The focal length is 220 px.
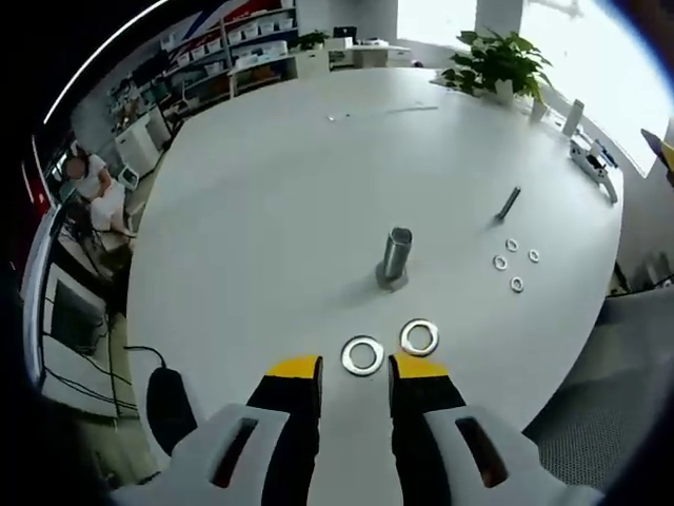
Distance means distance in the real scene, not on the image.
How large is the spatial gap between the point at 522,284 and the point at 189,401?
0.40 m

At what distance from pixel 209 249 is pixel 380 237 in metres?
0.22

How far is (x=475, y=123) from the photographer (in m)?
0.43

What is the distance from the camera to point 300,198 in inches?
11.21

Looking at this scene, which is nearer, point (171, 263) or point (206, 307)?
point (206, 307)

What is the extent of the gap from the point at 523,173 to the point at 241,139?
0.61m

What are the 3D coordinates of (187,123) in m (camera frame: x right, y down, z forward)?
(-0.664, -0.533, 0.588)

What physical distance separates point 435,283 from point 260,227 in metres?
0.21

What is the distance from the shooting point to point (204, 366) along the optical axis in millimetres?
170

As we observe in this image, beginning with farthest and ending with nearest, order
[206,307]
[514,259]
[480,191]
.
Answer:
1. [480,191]
2. [514,259]
3. [206,307]

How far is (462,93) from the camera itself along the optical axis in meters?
0.61

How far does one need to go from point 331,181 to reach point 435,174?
158mm

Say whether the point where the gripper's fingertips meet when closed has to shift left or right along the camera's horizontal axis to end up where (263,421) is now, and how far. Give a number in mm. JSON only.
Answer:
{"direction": "left", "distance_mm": 25}

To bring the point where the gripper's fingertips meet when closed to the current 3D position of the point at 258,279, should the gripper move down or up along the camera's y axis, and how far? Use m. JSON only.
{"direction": "up", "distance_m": 0.025}

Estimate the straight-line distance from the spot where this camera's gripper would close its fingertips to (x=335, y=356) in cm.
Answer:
6.9

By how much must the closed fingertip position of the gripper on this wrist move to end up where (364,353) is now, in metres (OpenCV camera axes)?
(0.013, 0.035, 0.058)

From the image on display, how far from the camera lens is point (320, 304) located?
0.21 metres

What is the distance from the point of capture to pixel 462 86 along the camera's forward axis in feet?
1.79

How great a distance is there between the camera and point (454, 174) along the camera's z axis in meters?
0.31

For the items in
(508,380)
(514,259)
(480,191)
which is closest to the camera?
(508,380)

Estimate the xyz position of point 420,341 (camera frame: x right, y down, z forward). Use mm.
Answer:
(62, 77, 185)

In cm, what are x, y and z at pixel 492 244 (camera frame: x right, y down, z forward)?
(17.4, -1.5, 23.9)

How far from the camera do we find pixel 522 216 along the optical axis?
26.4cm

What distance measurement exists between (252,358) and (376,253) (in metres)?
0.17

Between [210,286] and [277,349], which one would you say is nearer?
[277,349]

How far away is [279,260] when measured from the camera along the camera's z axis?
0.770 ft
